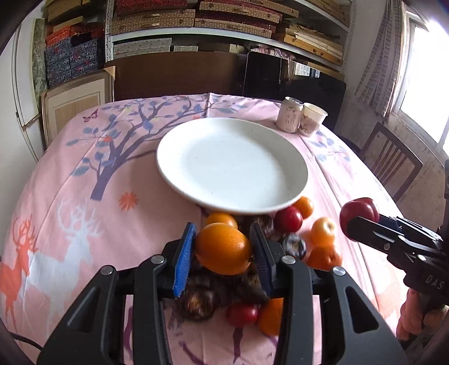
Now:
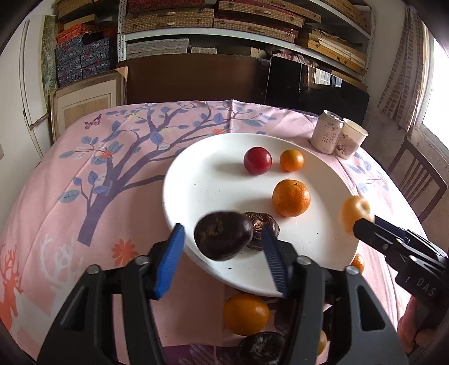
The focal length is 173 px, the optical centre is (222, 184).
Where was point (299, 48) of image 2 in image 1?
[276, 43]
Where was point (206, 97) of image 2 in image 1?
[188, 91]
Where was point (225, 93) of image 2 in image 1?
[206, 86]
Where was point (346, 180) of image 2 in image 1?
[305, 152]
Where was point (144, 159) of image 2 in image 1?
[140, 140]
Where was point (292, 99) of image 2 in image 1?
[270, 90]
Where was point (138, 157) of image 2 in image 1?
[135, 139]
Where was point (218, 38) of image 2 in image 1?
[199, 37]
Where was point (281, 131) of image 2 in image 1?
[251, 116]
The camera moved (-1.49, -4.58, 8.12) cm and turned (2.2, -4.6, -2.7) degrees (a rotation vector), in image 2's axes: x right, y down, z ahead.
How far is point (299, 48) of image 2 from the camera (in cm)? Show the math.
Same point in image 1: (276, 43)
Lens distortion: too large to triangulate
Depth: about 80.1 cm
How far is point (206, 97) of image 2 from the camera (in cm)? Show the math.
Same point in image 1: (188, 91)
Lens distortion: too large to triangulate
Depth: about 96.3 cm
